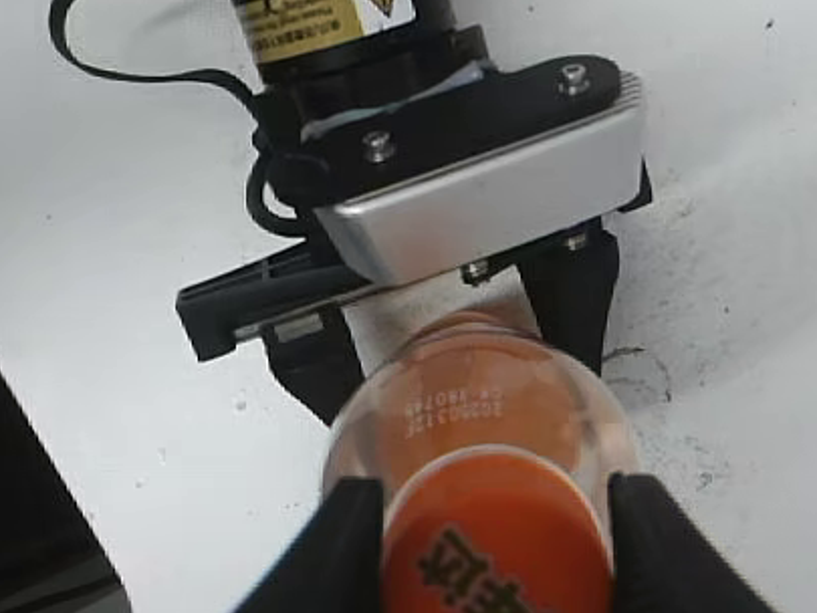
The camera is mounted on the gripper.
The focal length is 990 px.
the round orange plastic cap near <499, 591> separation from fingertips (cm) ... 0.9
